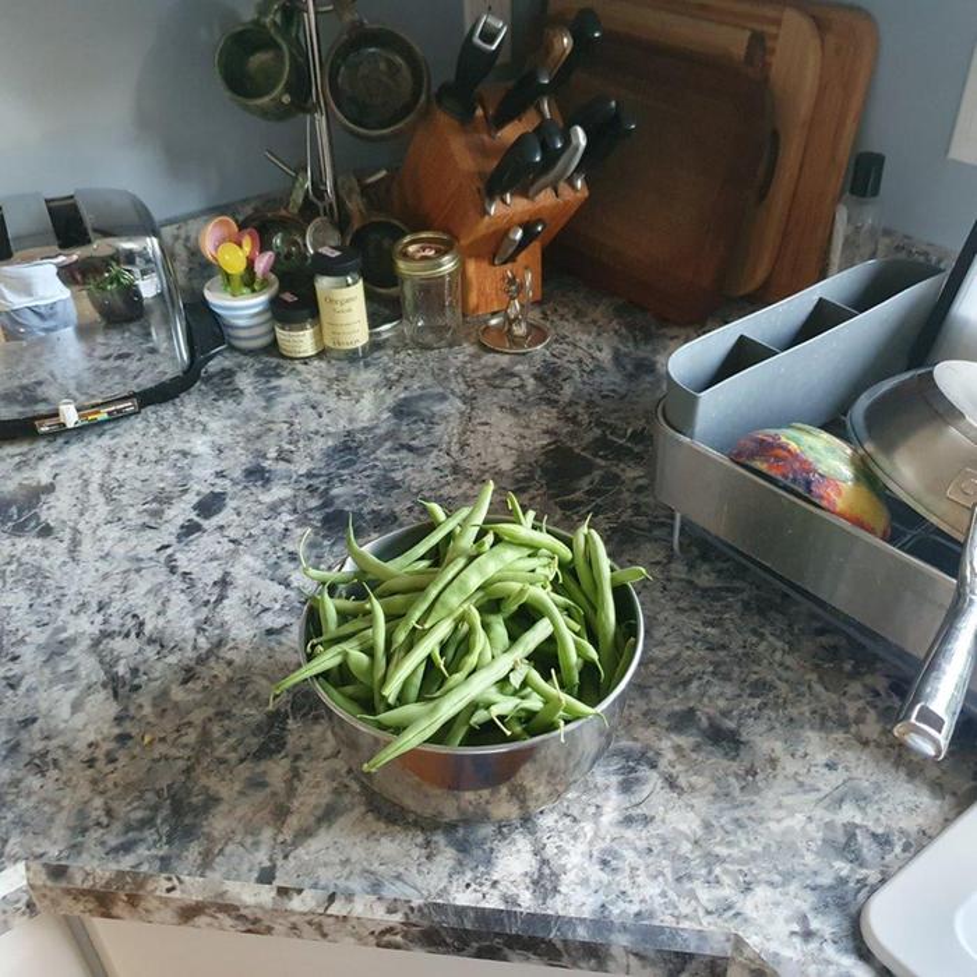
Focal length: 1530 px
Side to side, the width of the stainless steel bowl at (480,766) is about 168 mm.
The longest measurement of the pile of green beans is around 221 mm.
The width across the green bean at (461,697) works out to 11 mm.
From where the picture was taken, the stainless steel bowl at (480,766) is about 833 mm away.
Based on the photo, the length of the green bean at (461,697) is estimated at 129 mm.
